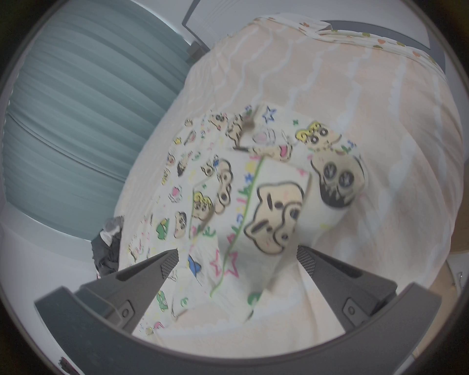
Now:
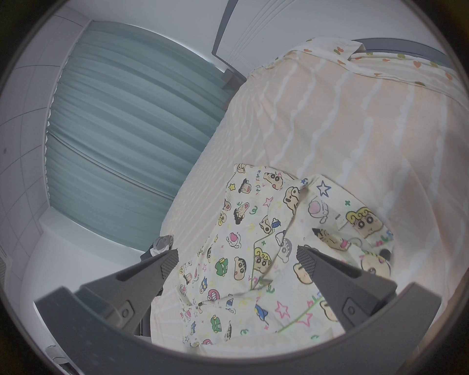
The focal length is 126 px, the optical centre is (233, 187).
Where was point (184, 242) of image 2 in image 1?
[132, 217]
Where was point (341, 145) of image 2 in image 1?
[289, 80]
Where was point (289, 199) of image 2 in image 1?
[231, 129]
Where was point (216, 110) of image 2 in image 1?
[176, 82]
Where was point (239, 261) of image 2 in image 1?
[180, 215]
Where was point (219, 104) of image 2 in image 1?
[180, 76]
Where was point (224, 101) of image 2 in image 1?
[185, 73]
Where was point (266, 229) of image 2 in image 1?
[208, 171]
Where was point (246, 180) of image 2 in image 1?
[192, 131]
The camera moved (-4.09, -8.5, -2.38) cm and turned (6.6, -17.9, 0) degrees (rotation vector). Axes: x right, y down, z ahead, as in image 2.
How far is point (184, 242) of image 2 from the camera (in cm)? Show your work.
In image 1: (132, 217)
Lens distortion: too large to triangulate
Estimated depth ≈ 59.6 cm
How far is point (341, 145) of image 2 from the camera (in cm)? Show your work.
In image 1: (289, 80)
Lens distortion: too large to triangulate
Estimated depth ≈ 16.0 cm
